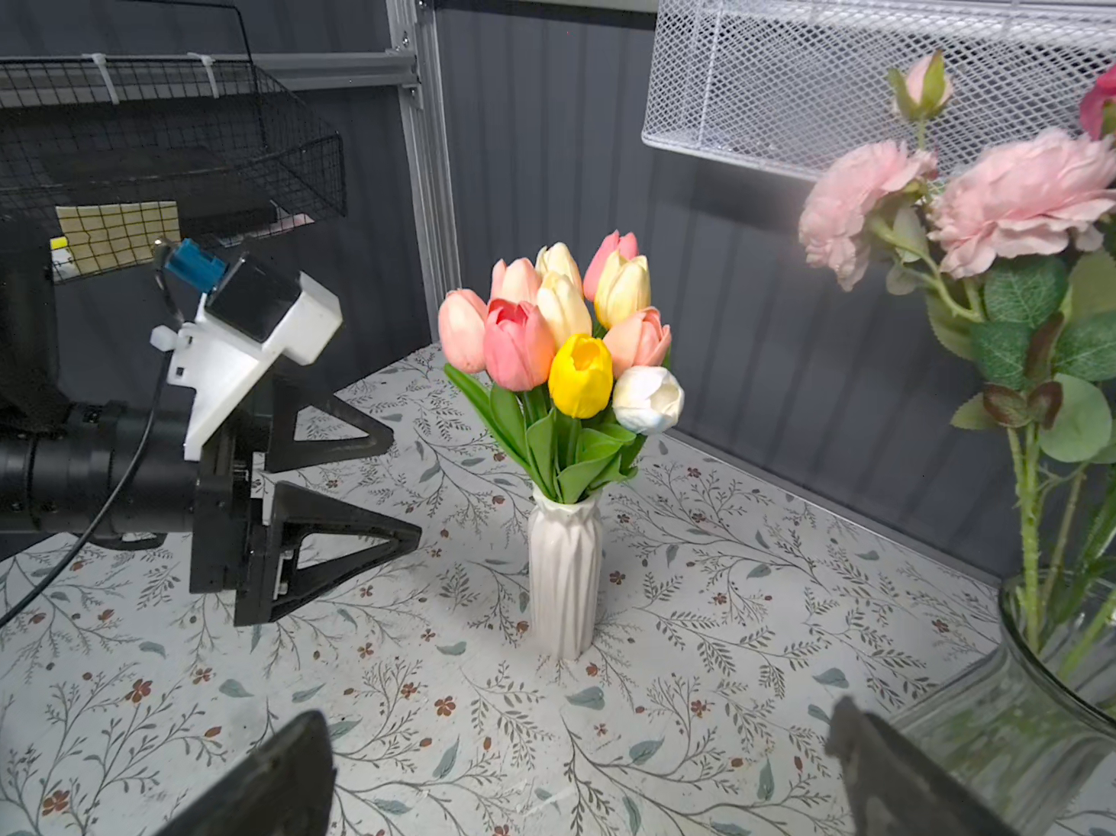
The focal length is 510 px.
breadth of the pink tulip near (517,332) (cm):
3.5
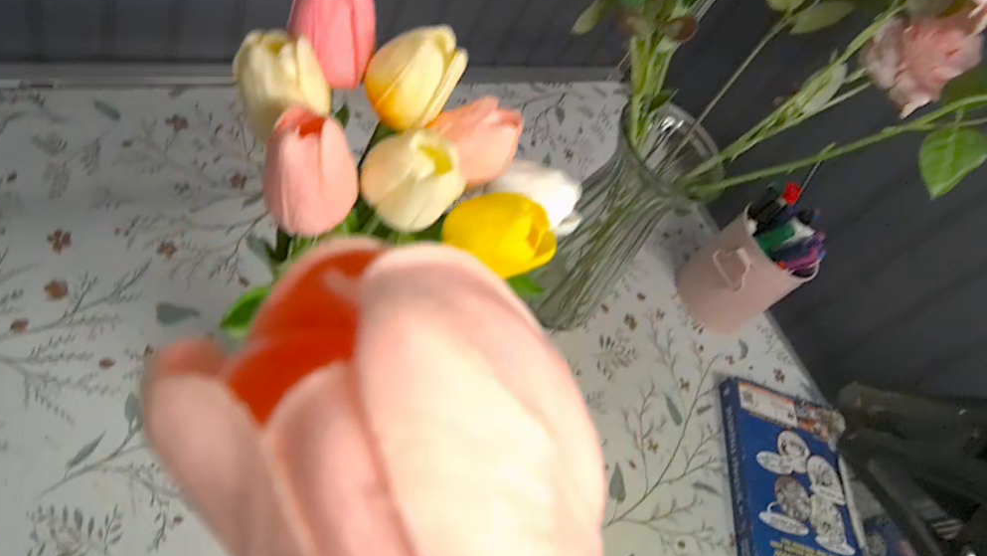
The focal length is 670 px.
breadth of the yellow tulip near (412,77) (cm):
4.1
